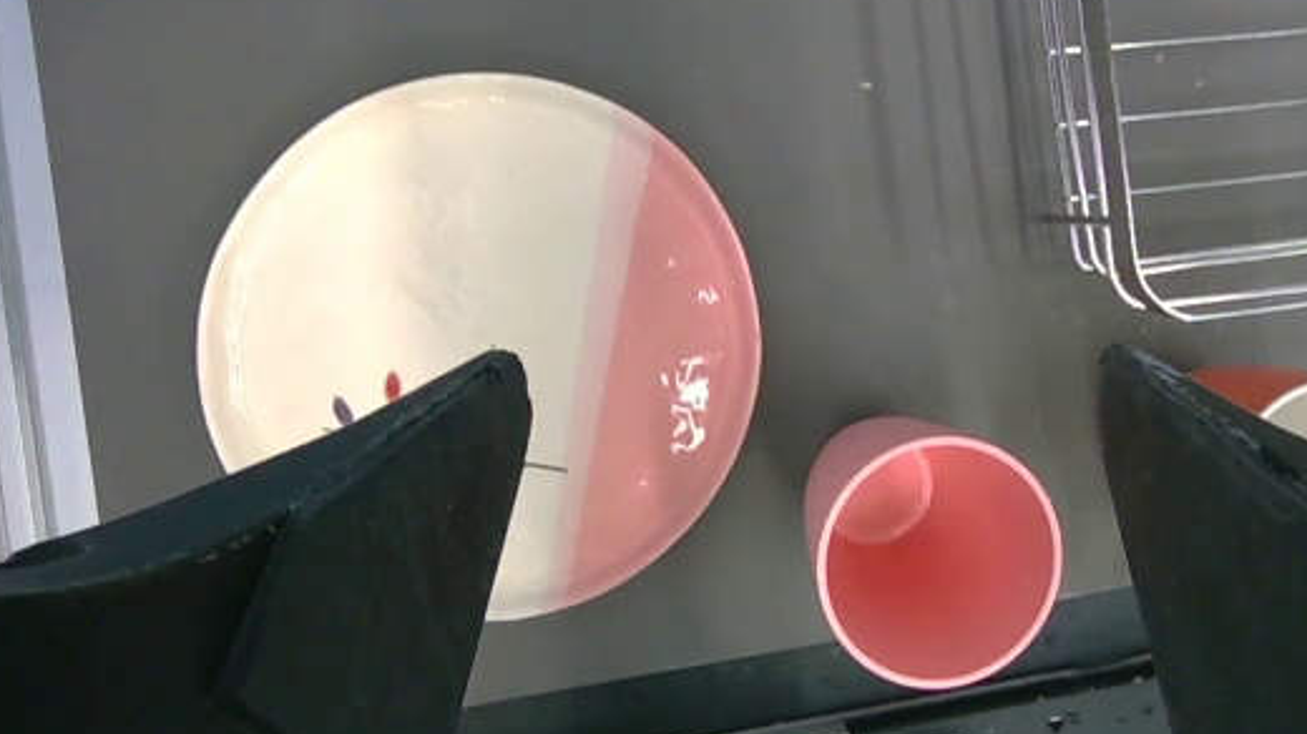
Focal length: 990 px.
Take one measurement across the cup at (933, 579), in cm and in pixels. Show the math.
True size ≈ 8.1 cm
Edge pixels: (933, 426), (933, 687)
Size in pixels = 687 - 426 = 261 px
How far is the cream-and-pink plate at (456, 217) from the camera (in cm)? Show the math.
True size ≈ 20.9 cm
Edge pixels: (252, 191), (732, 461)
Size in pixels = sqrt((732 - 252)^2 + (461 - 191)^2) = 551 px
Distance from the camera = focal length * true size / size in pixels = 990 * 20.9 / 551 = 37.6 cm
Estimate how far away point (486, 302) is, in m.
0.380
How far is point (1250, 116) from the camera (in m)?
0.427
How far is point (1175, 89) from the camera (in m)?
0.423
